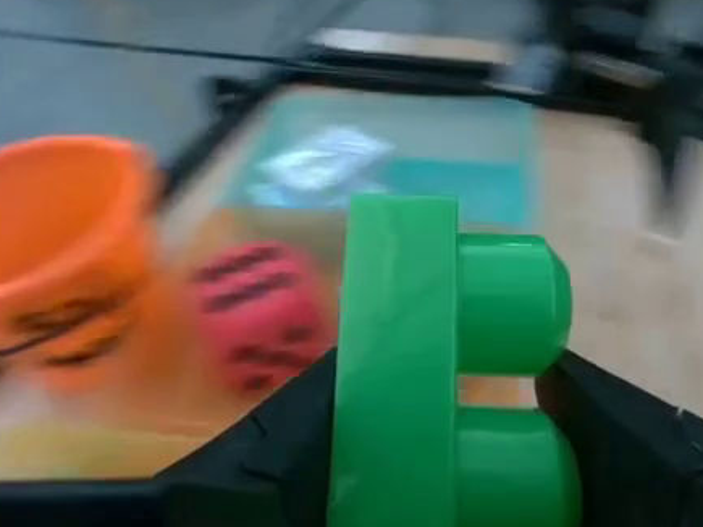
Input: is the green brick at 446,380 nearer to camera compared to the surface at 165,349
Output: Yes
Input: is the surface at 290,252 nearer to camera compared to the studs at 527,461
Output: No
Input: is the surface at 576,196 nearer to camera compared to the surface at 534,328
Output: No
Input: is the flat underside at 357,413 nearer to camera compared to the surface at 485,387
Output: Yes
